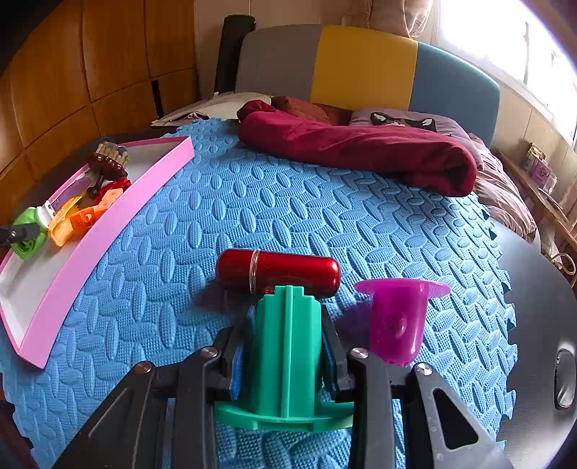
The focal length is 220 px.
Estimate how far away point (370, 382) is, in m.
0.061
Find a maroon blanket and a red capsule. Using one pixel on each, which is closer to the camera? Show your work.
Maroon blanket: at (360, 151), depth ≈ 22.2 cm
Red capsule: at (277, 270), depth ≈ 12.1 cm
Compare the depths: 12.1 < 22.2
Closer: red capsule
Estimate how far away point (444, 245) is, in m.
0.173
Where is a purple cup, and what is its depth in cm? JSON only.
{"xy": [396, 317], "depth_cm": 9.4}
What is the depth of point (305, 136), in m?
0.241
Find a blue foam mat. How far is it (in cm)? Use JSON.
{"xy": [252, 202], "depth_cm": 19.8}
